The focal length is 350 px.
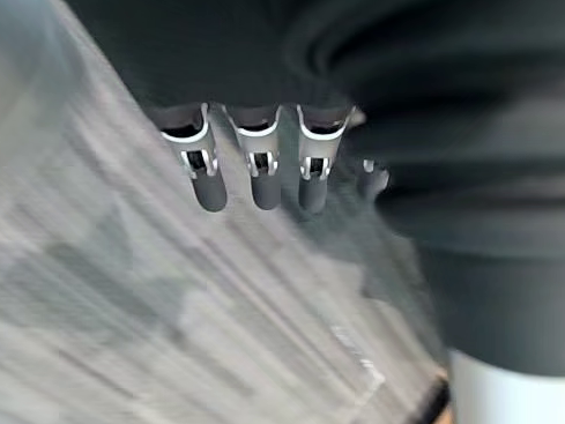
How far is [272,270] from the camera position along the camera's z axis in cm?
65.0

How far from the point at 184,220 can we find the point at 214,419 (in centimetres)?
39.0

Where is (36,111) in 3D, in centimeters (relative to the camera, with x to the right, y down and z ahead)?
(-31.6, -12.8, 46.7)

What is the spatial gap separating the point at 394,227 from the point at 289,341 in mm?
675

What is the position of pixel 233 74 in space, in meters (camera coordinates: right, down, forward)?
(-0.011, -0.030, 0.080)

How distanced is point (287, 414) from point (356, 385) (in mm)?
182

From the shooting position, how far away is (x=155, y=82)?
88mm

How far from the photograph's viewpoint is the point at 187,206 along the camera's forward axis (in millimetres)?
566

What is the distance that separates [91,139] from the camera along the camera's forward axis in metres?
0.498

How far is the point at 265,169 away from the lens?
17.3 cm

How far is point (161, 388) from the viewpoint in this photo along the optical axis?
1.942 ft

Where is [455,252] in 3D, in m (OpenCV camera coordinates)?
(0.031, 0.007, 0.062)

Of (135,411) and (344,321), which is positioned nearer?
(135,411)

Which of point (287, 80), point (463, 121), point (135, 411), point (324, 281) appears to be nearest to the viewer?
point (463, 121)

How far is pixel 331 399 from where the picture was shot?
76.7 cm

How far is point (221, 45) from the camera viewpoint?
2.85 inches

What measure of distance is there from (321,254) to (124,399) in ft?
1.399

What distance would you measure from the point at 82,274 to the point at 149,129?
0.234m

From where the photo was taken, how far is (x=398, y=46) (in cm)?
5.5

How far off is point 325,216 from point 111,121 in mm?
392

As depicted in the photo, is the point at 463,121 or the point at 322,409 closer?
the point at 463,121

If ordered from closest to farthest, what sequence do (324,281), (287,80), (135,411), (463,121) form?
(463,121) < (287,80) < (135,411) < (324,281)

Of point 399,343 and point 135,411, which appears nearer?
point 135,411
